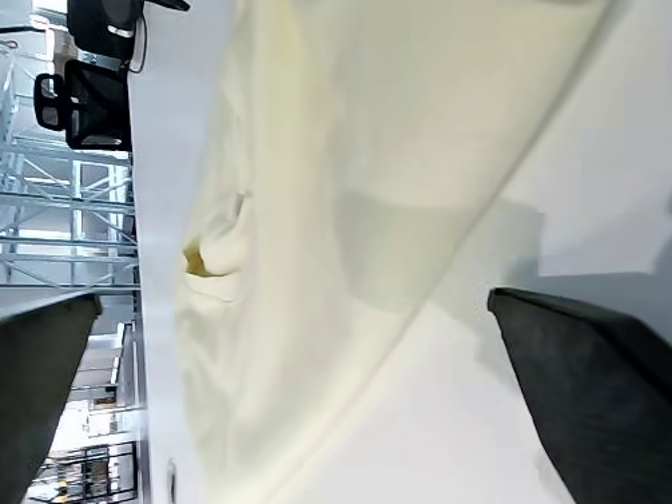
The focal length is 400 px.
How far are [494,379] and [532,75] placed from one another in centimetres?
7.7

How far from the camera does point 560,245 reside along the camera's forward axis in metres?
0.10

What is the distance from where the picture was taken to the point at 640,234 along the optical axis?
0.282 feet

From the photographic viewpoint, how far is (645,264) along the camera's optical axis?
0.09 meters

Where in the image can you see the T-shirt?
(352,183)

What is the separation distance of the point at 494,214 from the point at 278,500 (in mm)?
184

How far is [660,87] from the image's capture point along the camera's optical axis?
8.6 centimetres

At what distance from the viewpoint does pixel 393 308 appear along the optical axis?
13.7cm

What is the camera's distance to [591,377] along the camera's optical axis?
6.4 cm

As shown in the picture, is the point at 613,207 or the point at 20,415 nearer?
the point at 20,415

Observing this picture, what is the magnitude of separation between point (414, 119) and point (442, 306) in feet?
0.19

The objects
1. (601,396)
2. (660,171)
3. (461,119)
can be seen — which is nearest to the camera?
(601,396)

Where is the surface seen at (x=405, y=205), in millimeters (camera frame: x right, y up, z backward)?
(22, 14, -129)

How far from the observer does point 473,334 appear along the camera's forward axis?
0.11 metres

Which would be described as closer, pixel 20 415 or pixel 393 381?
pixel 20 415

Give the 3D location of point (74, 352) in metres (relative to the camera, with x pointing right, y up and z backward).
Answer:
(-0.057, -0.022, -0.084)

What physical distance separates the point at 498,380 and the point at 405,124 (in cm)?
8.1

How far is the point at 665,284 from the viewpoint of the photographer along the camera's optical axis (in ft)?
0.27
